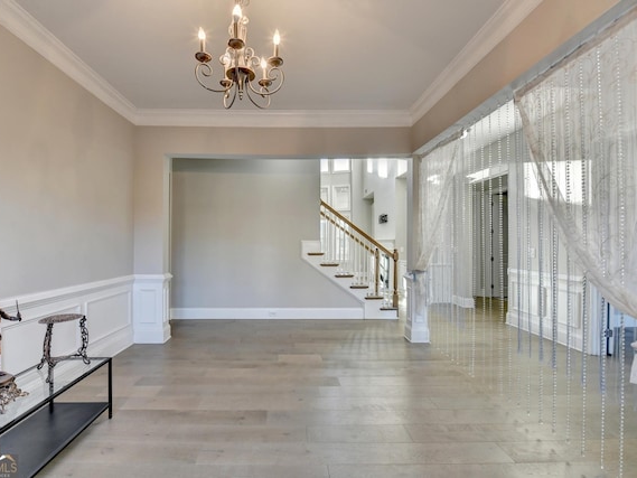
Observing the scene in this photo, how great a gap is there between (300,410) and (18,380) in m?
2.18

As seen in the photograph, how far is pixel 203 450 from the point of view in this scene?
2.06 metres

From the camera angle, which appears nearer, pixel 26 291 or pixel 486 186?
pixel 26 291

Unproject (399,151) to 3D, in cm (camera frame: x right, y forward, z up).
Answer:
(106, 430, 116)

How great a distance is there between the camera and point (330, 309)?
18.3ft

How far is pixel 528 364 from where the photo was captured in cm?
364

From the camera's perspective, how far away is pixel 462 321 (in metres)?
4.53

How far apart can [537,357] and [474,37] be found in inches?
139

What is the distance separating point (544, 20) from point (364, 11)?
1.18m

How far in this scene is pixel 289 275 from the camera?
5593 millimetres

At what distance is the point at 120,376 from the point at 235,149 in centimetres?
292

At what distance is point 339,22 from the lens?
2497mm

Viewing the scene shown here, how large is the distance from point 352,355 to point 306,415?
4.68 feet

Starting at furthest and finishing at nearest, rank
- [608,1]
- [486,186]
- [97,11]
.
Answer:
[486,186] > [97,11] > [608,1]

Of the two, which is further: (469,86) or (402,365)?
(402,365)

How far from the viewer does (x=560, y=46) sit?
6.63ft

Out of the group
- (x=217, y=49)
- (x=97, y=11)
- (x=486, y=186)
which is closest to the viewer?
(x=97, y=11)

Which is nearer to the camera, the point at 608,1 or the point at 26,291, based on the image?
the point at 608,1

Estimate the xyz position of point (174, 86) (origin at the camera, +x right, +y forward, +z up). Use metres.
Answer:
(-1.59, 3.44, 1.67)

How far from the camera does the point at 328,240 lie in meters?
5.76

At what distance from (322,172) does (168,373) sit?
10.1m

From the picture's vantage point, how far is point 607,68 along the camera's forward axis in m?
1.83

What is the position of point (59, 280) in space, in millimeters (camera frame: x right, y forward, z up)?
(-2372, 2836, -379)
